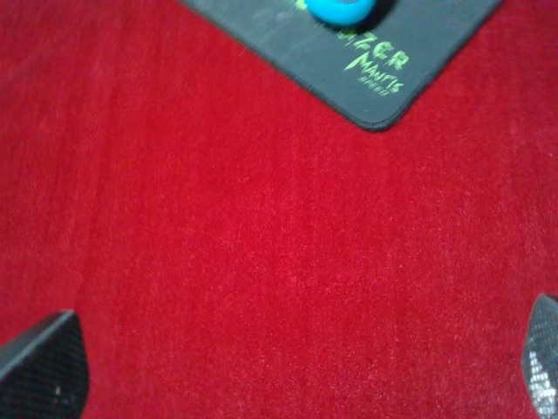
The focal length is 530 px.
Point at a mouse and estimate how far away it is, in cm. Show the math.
Pixel: (334, 12)
Opposite edges: (310, 13), (370, 13)
Span in pixels = 370 − 310 = 60 px
Real span ≈ 4.4 cm
Depth = focal length × real span / span in pixels = 530 × 4.4 / 60 = 38.9 cm
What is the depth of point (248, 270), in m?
0.346
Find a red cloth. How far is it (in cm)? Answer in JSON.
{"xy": [260, 257], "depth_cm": 34.8}
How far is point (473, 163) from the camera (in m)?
0.363
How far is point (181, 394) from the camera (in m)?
0.321
